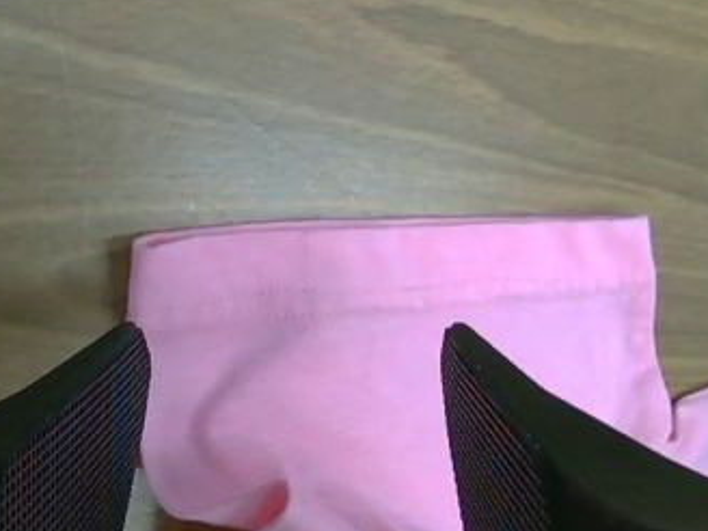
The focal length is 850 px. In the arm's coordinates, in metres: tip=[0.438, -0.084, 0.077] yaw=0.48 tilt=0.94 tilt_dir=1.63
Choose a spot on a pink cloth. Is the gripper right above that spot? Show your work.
Pink cloth: pixel (292, 333)
Going straight down, the gripper lands at: (178, 295)
Gap right in the picture ≈ 0.032 m
Gap up in the picture ≈ -0.012 m
Picture right, in the arm's axes = (cos(yaw), sin(yaw)) = (cos(0.48), sin(0.48)) = (0.887, 0.462)
Picture up, in the arm's axes = (-sin(yaw), cos(yaw)) = (-0.462, 0.887)
Move = gap right · picture right + gap up · picture up = 0.032 · (0.887, 0.462) + (-0.012) · (-0.462, 0.887) = (0.034, 0.004) m
Target = tip + move = (0.438, -0.084) + (0.034, 0.004) = (0.472, -0.080) m
Distance to move = √(0.034² + 0.004²) = 0.034 m
Lined up (within 0.02 m)? 0.034 ≥ 0.02, so no
